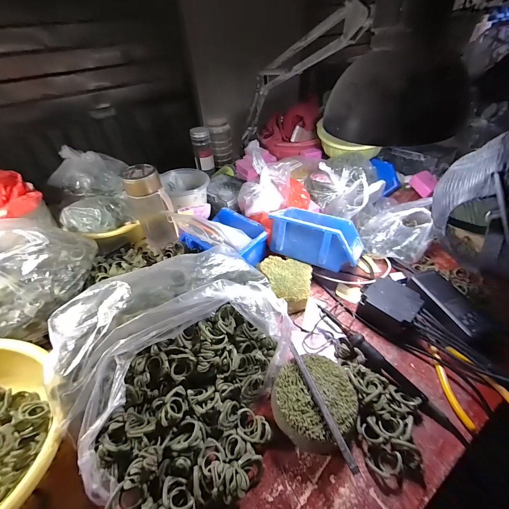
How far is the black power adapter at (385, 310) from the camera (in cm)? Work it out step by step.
Edges: (358, 302), (414, 330)
True size ≈ 10.7 cm
Size in pixels = √((414 − 358)² + (330 − 302)²) = 63 px
Focal length ≈ 250 px
Distance from the camera = focal length × true size ÷ size in pixels = 250 × 10.7 ÷ 63 = 42.5 cm
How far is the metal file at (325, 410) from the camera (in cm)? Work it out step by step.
Edges: (290, 345), (357, 474)
True size ≈ 18.0 cm
Size in pixels = √((357 − 290)² + (474 − 345)²) = 145 px
Distance from the camera = focal length × true size ÷ size in pixels = 250 × 18.0 ÷ 145 = 31.0 cm
